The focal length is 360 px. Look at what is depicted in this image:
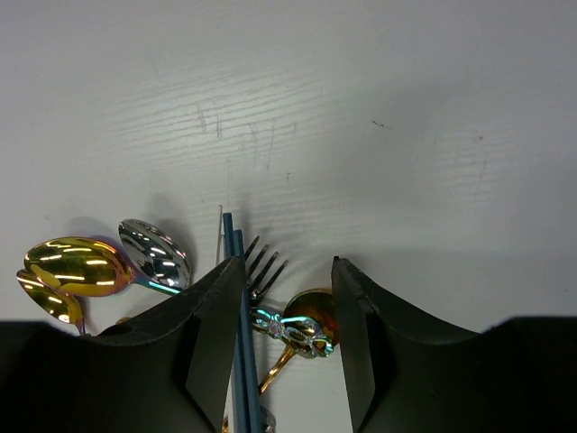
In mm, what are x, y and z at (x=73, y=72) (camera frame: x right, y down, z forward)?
(-136, -92, 226)

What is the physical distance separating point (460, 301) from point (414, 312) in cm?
11.2

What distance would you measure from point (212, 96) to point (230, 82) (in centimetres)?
1.3

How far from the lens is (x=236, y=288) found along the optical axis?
0.463 ft

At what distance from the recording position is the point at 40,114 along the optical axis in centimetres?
23.9

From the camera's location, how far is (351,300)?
10.4 cm

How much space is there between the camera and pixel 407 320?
0.079 m

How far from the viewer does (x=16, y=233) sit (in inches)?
10.42

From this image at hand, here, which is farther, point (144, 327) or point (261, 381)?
point (261, 381)

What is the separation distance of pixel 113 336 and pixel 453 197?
159mm

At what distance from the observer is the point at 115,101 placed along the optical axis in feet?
0.722

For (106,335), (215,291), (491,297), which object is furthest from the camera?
(491,297)

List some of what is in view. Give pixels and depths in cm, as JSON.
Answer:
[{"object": "ornate iridescent handle", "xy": [269, 322], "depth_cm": 20.3}]

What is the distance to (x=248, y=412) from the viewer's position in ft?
0.699

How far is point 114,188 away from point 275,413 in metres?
0.177

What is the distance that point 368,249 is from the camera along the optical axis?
189 mm

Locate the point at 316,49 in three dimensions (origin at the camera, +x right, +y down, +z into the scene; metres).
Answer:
(0.016, -0.085, 0.180)

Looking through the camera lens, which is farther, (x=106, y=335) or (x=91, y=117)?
(x=91, y=117)
